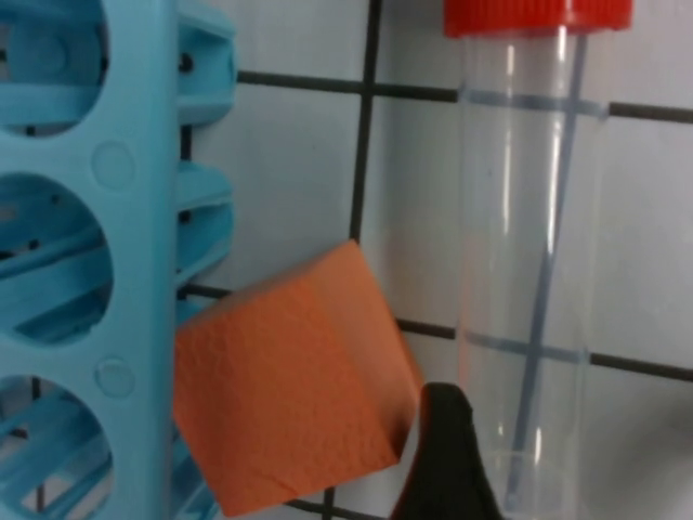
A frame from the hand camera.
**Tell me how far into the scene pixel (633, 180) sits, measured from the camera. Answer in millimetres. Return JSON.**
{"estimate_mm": 120}

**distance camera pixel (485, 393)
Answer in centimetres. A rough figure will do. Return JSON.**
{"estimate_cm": 12}

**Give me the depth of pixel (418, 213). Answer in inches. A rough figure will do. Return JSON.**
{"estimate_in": 5}

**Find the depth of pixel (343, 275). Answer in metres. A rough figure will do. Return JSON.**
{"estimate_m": 0.12}

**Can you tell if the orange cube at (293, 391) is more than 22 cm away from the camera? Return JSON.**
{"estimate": false}

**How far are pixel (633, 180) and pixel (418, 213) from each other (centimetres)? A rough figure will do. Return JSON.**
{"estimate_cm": 4}

